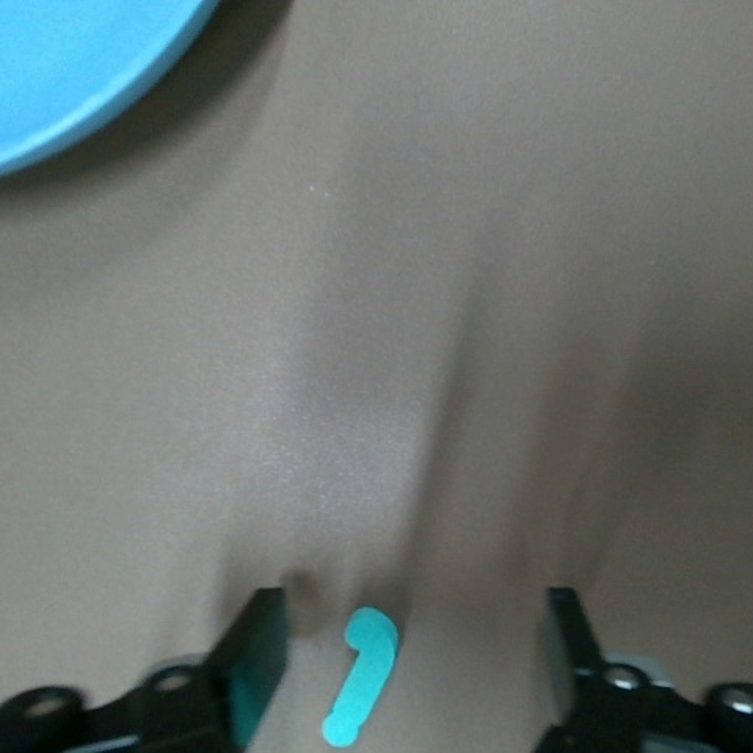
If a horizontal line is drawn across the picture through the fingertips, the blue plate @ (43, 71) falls above it.
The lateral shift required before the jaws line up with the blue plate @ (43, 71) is 10.3cm to the left.
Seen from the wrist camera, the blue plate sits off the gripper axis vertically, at 14.7cm up.
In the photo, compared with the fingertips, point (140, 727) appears lower.
